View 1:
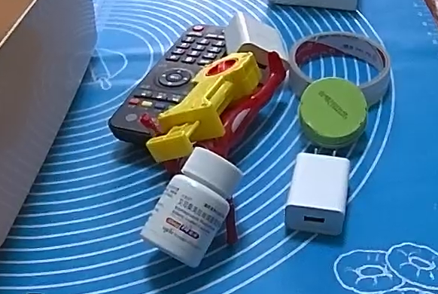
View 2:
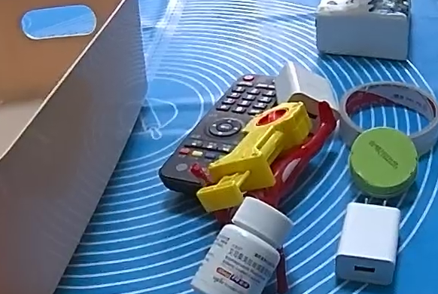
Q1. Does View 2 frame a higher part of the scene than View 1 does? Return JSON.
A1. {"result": "yes"}

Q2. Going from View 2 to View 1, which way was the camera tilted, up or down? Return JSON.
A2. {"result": "down"}

